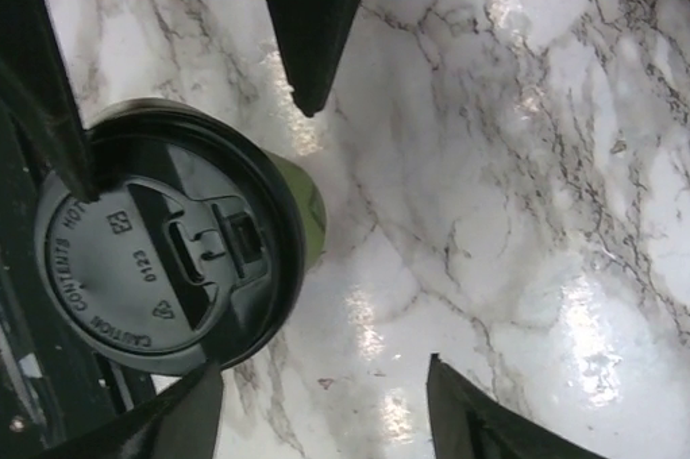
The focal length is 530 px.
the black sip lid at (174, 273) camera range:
0.164 metres
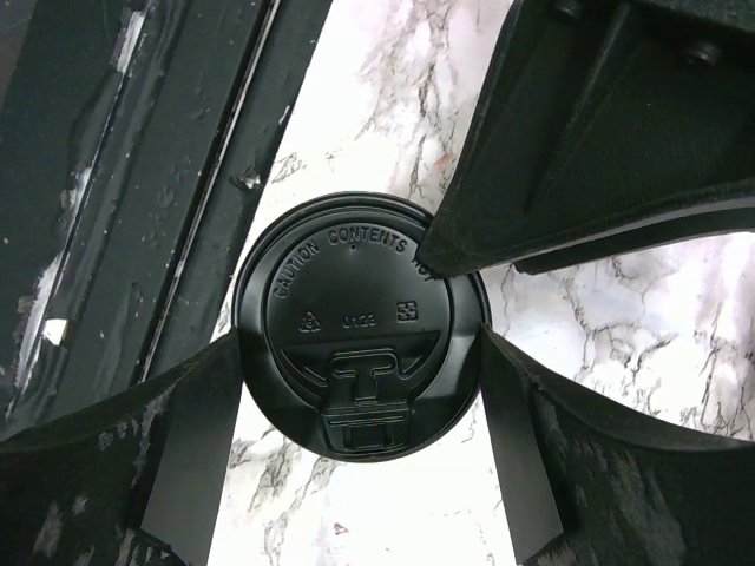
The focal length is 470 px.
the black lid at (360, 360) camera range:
0.141 metres
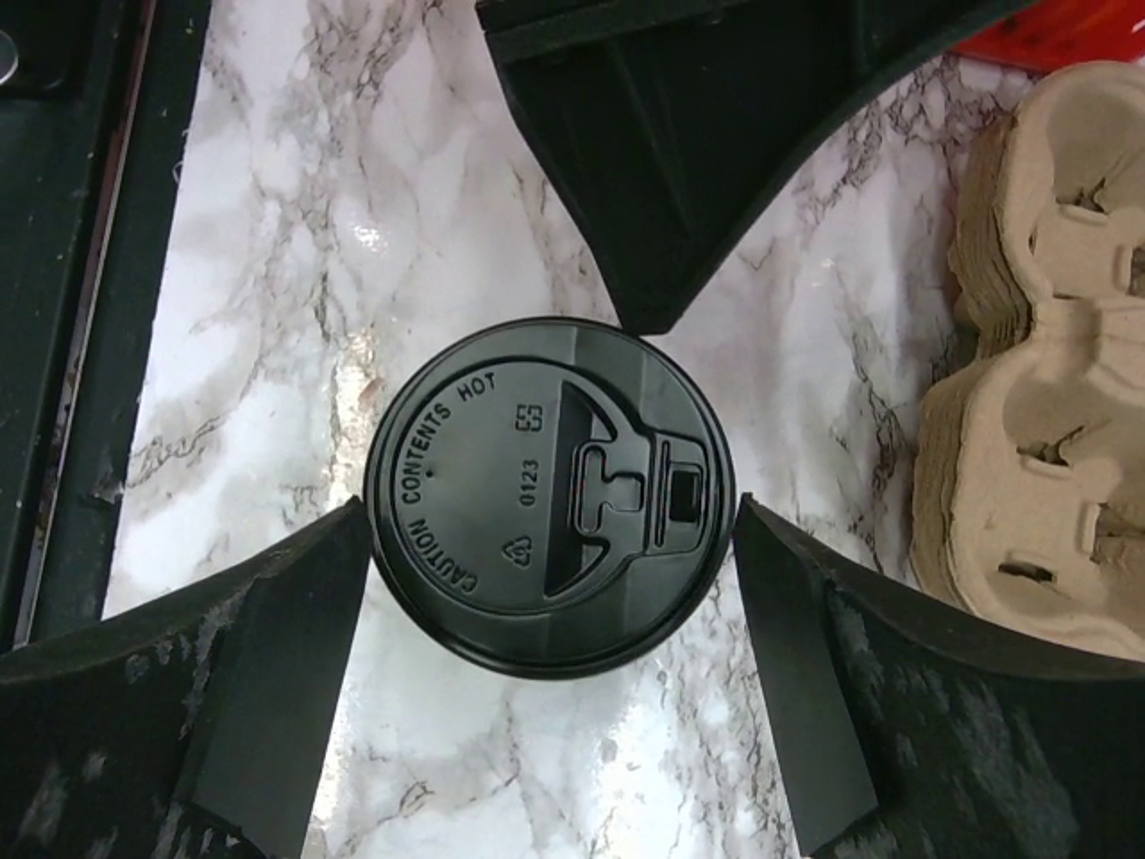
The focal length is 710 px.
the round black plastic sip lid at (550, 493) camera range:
0.159 metres
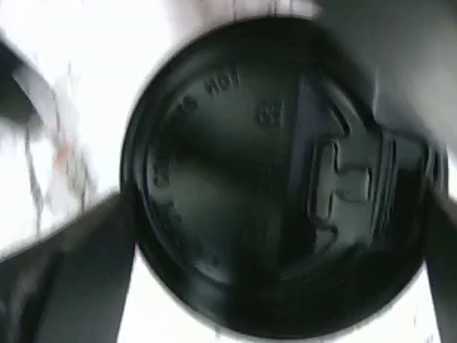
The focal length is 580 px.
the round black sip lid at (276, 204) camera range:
0.146 metres
